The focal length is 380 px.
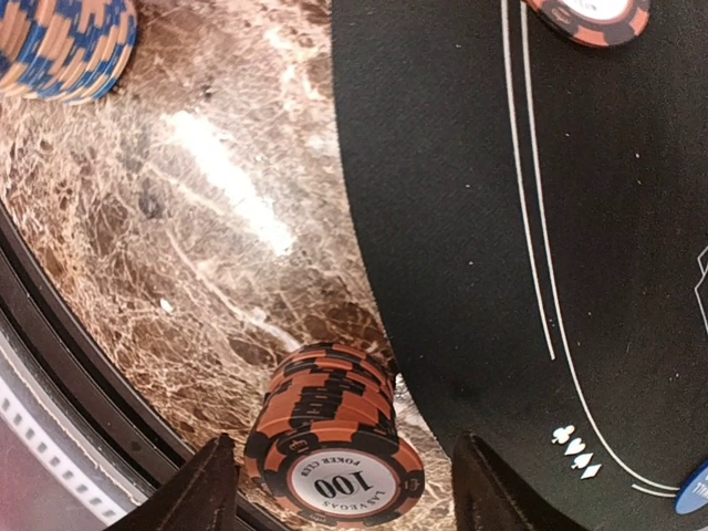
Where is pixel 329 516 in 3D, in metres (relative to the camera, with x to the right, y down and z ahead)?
(-0.004, 0.066, 0.086)

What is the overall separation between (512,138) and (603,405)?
0.321 feet

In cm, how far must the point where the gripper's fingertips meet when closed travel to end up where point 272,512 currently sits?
8.0

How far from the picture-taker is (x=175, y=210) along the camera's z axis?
0.340ft

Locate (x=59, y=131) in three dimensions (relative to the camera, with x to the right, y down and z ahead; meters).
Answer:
(-0.098, -0.047, 0.100)

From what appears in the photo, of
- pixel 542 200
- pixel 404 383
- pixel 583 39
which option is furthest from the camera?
pixel 404 383

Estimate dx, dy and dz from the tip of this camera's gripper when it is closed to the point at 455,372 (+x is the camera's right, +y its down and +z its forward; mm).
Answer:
(33, -20, 14)

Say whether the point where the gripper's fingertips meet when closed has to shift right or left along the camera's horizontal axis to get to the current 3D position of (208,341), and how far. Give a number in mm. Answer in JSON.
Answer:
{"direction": "left", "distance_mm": 44}

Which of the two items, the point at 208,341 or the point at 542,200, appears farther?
the point at 208,341

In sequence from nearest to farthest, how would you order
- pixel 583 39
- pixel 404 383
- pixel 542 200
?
pixel 583 39 → pixel 542 200 → pixel 404 383

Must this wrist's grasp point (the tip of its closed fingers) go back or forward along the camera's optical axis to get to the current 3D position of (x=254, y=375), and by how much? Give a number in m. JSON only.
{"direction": "forward", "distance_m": 0.024}

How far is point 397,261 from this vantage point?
100 mm

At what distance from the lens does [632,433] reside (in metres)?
0.110

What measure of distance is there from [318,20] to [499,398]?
123mm

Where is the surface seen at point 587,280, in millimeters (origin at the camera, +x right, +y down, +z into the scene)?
(71, 4, 95)

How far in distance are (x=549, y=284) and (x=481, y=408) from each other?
0.149 feet

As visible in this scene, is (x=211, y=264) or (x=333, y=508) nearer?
(x=333, y=508)

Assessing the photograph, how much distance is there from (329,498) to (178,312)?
73 millimetres

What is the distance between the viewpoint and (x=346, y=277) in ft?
0.342

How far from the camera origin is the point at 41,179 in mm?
106

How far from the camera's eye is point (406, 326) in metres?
0.105

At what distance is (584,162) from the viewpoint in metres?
0.086

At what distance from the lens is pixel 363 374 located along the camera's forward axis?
0.102 meters

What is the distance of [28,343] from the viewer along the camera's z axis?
0.430 ft

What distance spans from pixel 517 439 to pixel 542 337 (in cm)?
4.1

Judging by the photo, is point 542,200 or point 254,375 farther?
point 254,375

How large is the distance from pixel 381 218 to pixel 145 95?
7.8 cm
